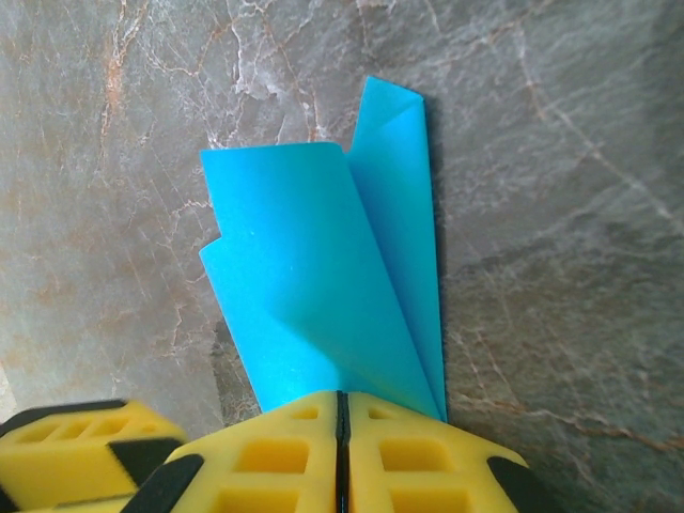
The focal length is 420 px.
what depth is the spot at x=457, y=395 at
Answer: It's roughly 73 mm from the lens.
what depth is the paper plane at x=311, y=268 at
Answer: It's roughly 70 mm from the lens.
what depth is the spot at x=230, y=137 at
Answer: It's roughly 95 mm from the lens.
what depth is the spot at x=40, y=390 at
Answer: It's roughly 382 mm from the lens.
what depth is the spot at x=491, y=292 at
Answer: It's roughly 64 mm from the lens.
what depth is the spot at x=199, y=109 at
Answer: It's roughly 100 mm from the lens.
